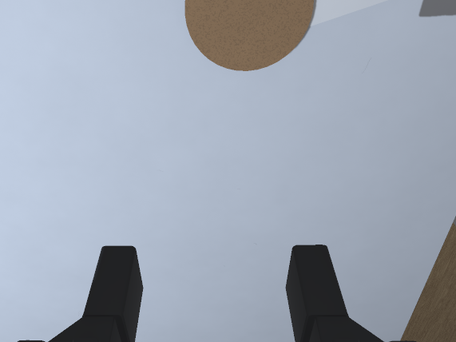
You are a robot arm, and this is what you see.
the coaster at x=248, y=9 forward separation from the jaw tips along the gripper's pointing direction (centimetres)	24
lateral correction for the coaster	right
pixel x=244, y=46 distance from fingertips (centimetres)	24
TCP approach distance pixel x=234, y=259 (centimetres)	25
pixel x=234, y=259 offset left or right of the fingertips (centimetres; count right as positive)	3
